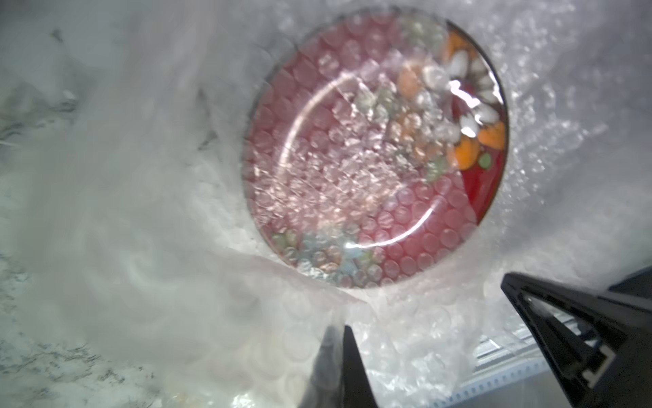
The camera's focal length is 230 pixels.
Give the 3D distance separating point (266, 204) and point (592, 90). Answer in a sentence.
A string stretched from point (266, 204) to point (592, 90) would measure 0.215 m.
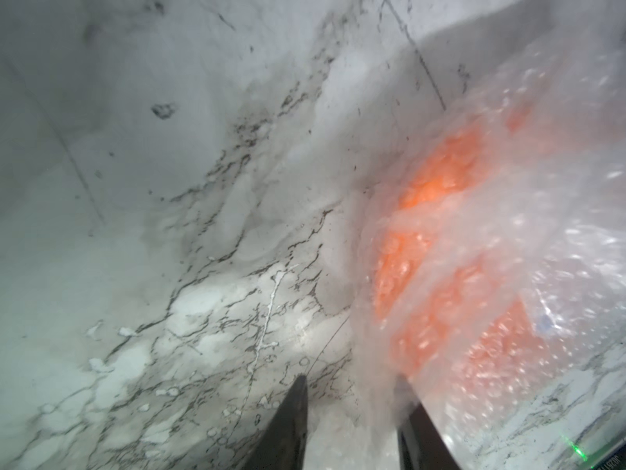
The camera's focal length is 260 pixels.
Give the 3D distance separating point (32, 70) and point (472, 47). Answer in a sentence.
A string stretched from point (32, 70) to point (472, 47) would measure 0.167 m.
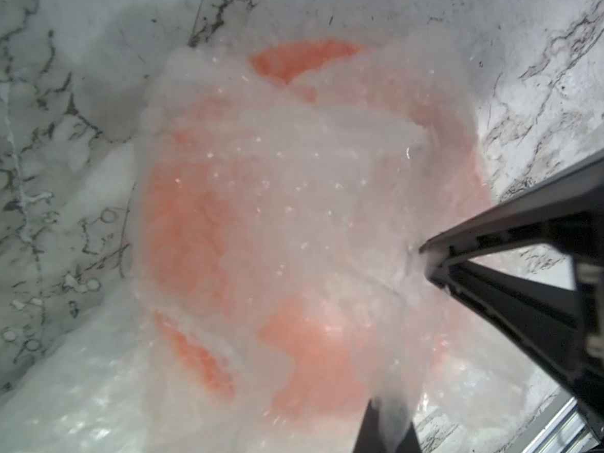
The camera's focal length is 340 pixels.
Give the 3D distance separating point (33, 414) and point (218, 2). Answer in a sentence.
A string stretched from point (33, 414) to point (218, 2) would measure 0.178 m.
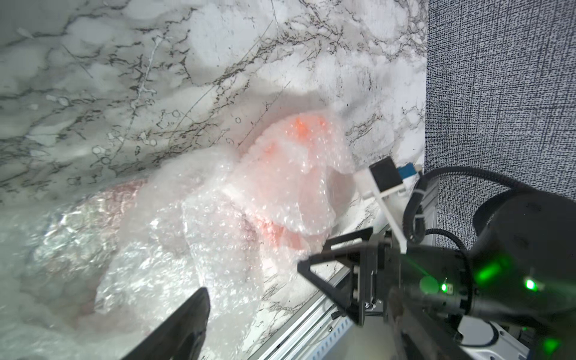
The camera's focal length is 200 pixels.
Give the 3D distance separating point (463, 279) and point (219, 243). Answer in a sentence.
A string stretched from point (463, 279) to point (219, 243) would measure 0.205 m.
